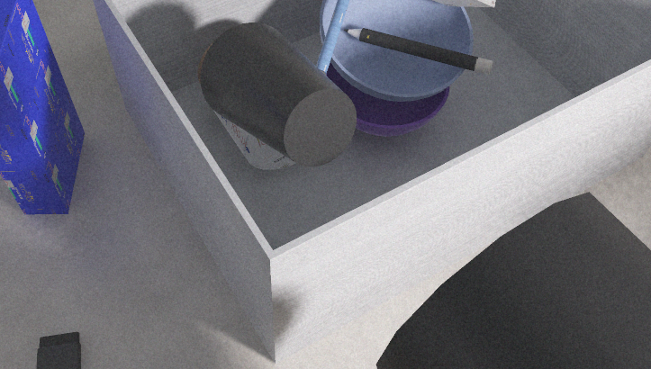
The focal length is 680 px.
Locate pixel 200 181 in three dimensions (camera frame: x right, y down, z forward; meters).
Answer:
(-0.088, -0.002, 0.477)

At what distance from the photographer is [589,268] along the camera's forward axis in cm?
19.9

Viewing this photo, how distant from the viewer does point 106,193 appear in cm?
61.1

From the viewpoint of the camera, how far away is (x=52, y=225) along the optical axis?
0.590 metres

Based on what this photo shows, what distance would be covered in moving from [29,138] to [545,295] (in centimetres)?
42.8

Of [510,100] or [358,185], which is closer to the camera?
[358,185]

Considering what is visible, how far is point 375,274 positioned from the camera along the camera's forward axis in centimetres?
49.9

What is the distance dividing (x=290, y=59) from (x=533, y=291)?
1.006ft

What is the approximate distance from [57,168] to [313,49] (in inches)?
11.48

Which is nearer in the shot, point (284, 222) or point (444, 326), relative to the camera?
point (444, 326)

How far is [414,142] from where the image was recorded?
655mm

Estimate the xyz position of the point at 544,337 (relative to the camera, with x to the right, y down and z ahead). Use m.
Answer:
(0.061, 0.043, 0.191)

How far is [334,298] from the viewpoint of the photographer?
49.1 centimetres

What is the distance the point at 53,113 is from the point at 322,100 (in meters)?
0.254

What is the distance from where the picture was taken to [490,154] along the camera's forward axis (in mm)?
450

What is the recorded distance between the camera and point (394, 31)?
66.7cm
